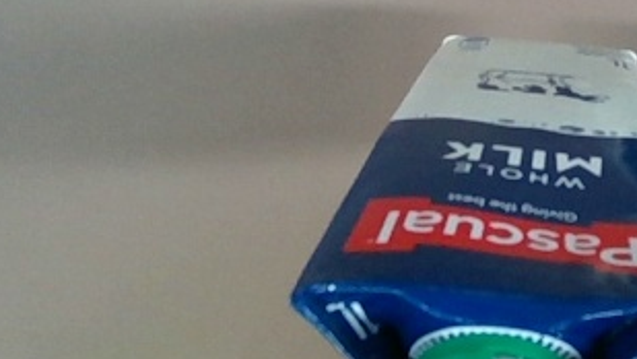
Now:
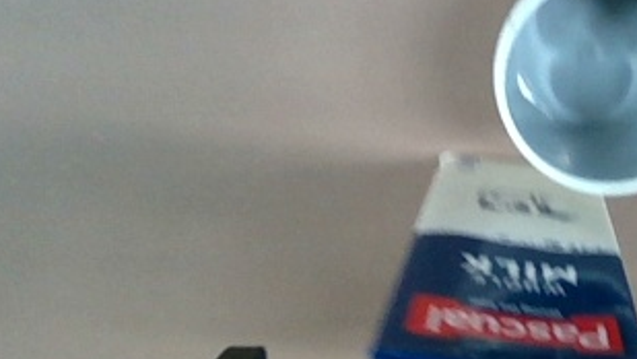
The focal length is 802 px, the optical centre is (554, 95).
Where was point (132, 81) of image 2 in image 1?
out of view
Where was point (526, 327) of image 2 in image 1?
moved
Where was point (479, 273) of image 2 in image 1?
moved
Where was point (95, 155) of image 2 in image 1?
out of view
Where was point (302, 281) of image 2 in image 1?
hidden
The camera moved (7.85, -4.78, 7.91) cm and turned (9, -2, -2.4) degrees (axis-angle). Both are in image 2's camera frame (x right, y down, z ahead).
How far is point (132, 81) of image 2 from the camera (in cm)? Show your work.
Same point in image 1: out of view, so can't triangulate
Depth ~ 36.7 cm
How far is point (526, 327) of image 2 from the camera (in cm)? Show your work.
Same point in image 1: it moved, so can't triangulate
Depth ~ 21.6 cm
